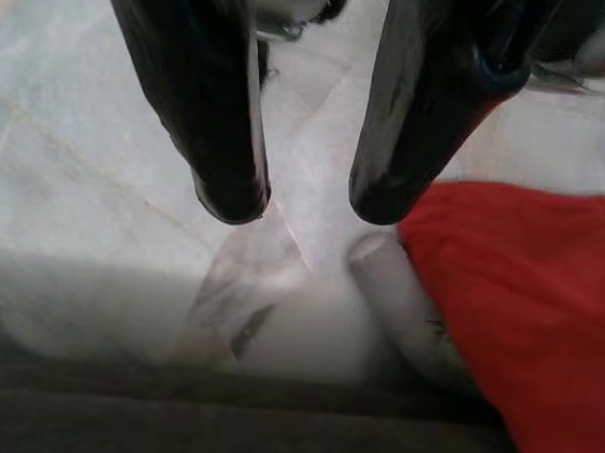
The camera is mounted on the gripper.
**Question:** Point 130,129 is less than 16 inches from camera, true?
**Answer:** No

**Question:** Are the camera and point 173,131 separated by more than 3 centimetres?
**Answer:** Yes

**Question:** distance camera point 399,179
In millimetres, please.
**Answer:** 78 millimetres

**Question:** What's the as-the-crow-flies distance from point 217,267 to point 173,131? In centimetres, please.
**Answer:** 59.0 centimetres

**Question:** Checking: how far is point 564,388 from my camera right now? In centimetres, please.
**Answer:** 34.4 centimetres

